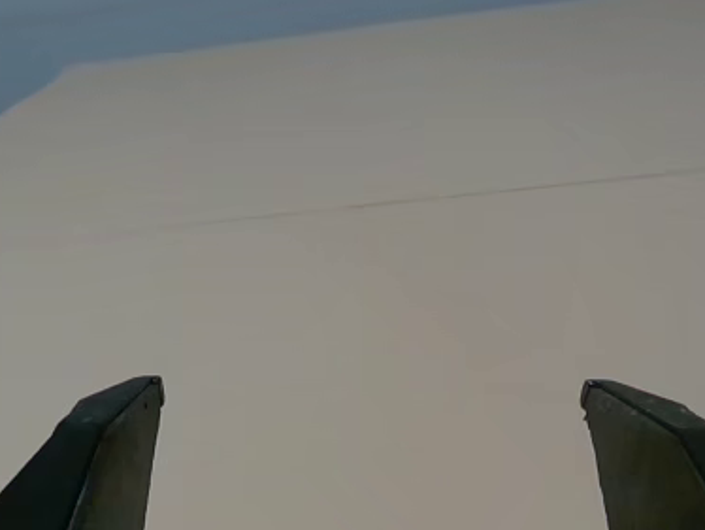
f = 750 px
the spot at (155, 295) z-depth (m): 0.357
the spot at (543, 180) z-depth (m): 0.431
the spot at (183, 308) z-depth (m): 0.342
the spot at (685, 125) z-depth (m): 0.486
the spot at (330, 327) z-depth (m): 0.312
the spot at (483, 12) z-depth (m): 0.932
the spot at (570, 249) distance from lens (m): 0.353
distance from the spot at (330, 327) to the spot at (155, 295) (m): 0.098
